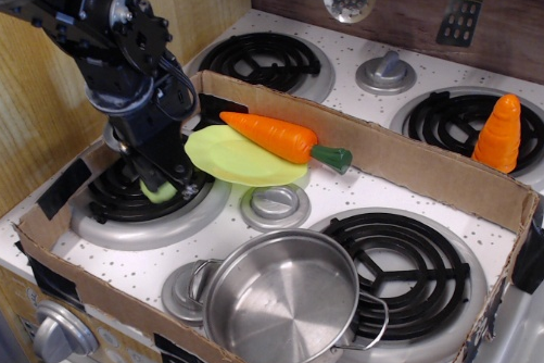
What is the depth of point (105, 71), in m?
0.346
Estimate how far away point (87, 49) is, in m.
0.344
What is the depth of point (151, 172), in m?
0.418
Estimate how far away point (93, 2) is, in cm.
29.3
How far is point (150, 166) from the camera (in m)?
0.419
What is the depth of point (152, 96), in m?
0.375
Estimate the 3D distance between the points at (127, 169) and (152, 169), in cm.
5.1
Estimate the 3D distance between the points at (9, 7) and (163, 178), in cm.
18.9
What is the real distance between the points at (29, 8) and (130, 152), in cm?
19.3
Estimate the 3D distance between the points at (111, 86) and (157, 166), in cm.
6.3
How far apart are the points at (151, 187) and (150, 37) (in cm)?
11.2
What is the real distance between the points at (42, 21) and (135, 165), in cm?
18.6
